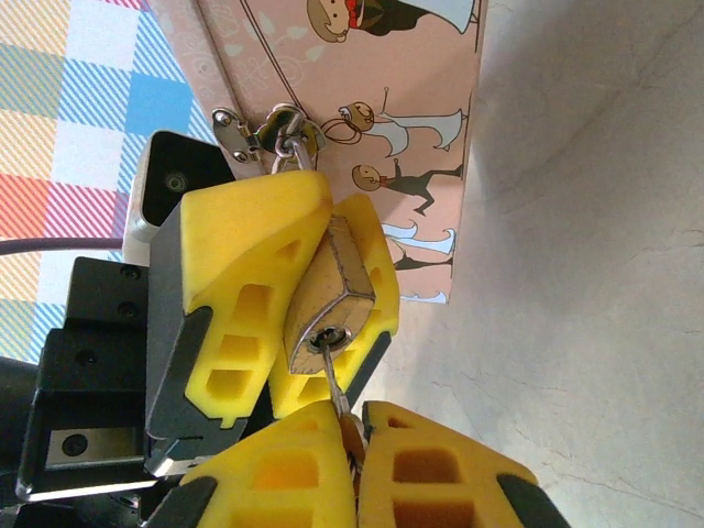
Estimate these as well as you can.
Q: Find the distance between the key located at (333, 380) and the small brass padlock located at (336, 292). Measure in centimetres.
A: About 2.1 centimetres.
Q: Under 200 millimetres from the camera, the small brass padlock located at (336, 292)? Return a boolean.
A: True
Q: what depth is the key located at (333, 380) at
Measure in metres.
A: About 0.095 metres.
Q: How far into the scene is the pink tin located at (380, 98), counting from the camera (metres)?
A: About 0.118 metres.
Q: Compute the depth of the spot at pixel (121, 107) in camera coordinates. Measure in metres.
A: About 0.618 metres.
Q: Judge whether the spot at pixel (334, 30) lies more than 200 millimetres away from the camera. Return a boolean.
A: False
